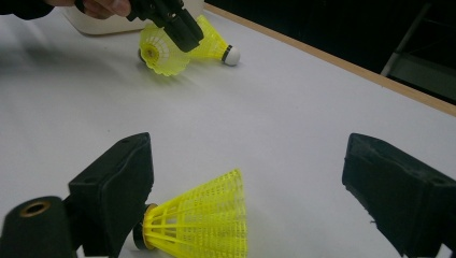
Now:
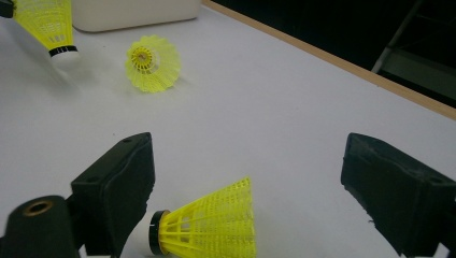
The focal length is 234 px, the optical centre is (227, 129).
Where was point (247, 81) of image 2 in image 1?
[247, 80]
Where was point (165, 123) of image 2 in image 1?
[161, 120]
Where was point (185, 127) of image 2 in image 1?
[181, 124]
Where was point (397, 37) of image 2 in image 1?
[405, 42]
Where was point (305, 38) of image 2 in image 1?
[311, 44]
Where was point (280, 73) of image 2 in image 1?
[280, 73]
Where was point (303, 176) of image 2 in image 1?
[301, 175]
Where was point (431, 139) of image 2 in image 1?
[439, 139]
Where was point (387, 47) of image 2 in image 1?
[395, 52]
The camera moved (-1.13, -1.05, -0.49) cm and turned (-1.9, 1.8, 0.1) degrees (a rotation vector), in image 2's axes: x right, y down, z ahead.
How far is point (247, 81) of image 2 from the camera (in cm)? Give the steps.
Match in image 1: (247, 80)
Lens distortion: small
Corrected for the turn = (247, 80) rotated by (1.9, -1.8, -0.1) degrees = (240, 72)
Shift in y = 72 - 81 = -9 px, too small to triangulate
Depth by eye: about 33.3 cm
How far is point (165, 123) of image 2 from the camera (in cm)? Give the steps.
Match in image 1: (161, 120)
Lens distortion: small
Corrected for the turn = (161, 120) rotated by (1.9, -1.8, -0.1) degrees = (153, 112)
Shift in x = 153 - 165 = -12 px
Pixels from centre = 153 - 227 = -74 px
Depth = (focal length * move right - pixels from centre * move ahead) / shift = (234 * (-1.13) - (-74) * (-0.49)) / (-12) = (-264.42 - 36.26) / (-12) = -300.68 / (-12) = 25.1 cm
